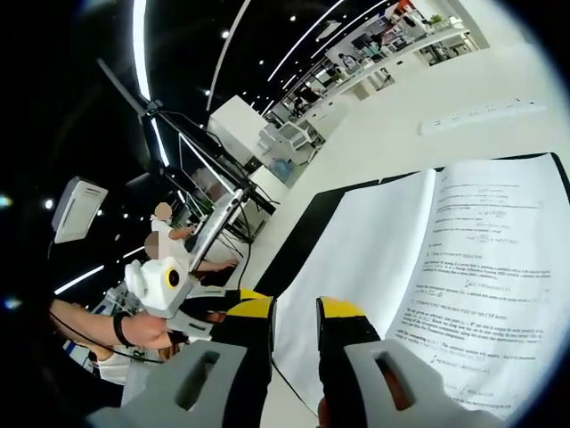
Could you estimate how far pixel (258, 150) is from the camera?
[A] 903.9 centimeters [B] 281.7 centimeters [C] 612.8 centimeters [D] 415.5 centimeters
Answer: D
pixel (136, 255) vs pixel (291, 369), which is further away
[A] pixel (291, 369) [B] pixel (136, 255)
Answer: B
What distance separates pixel (291, 369) from pixel (369, 220)?
[A] 36.4 centimeters [B] 21.5 centimeters
Answer: B
Is pixel (420, 95) at a shallower depth than pixel (404, 315)?
[A] No [B] Yes
Answer: A
What is the true 3D distance from pixel (404, 315) to pixel (420, 95)?
[A] 102.4 centimeters [B] 55.9 centimeters
Answer: B
Measure the straight-line distance from pixel (258, 150) to pixel (200, 120).
[A] 174.1 centimeters [B] 97.4 centimeters [C] 54.5 centimeters [D] 30.5 centimeters
Answer: A
What depth would a depth sensor at the camera report for pixel (200, 120)?
[A] 383.4 centimeters [B] 261.8 centimeters
Answer: A
How far does the camera sit from pixel (369, 220)?
[A] 159.6 centimeters [B] 24.5 centimeters [C] 85.4 centimeters [D] 45.7 centimeters
Answer: B
